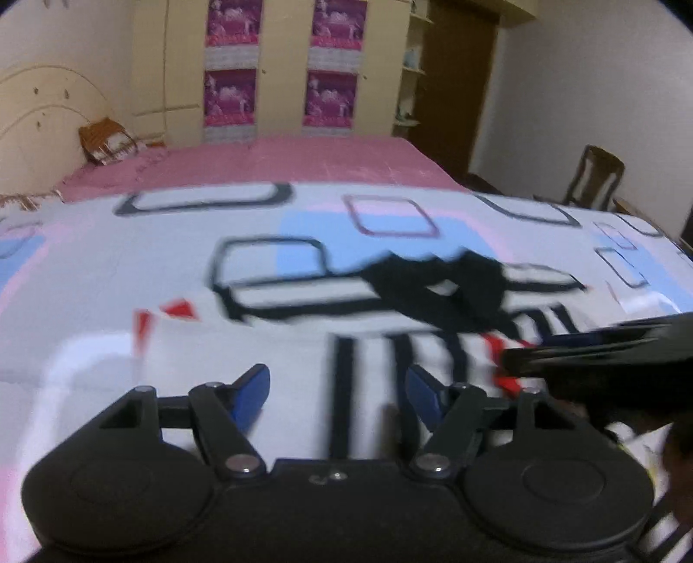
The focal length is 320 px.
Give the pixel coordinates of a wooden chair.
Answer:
(594, 182)

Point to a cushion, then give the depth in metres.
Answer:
(106, 139), 1.301 metres

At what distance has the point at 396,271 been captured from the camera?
28.5cm

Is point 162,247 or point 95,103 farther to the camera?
point 95,103

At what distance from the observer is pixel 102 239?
284 mm

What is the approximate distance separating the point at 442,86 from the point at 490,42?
733 mm

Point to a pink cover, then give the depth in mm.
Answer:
(260,160), 1454 mm

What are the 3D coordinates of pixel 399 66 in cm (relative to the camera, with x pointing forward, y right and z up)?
(206.8, 49.0, 180.7)

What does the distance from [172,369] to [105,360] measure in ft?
0.171

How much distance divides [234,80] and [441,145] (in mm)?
1901

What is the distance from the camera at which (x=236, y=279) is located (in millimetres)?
253

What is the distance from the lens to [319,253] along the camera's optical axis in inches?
11.64

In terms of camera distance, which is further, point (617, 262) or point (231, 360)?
point (617, 262)

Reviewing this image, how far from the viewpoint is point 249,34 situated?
169.0 centimetres

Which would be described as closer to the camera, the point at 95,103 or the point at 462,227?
the point at 462,227

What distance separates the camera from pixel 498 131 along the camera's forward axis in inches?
99.01

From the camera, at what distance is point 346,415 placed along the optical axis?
0.166m

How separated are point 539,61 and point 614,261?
8.755ft

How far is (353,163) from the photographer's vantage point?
1488mm

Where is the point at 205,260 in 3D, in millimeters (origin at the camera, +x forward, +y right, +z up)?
(269, -115, 32)
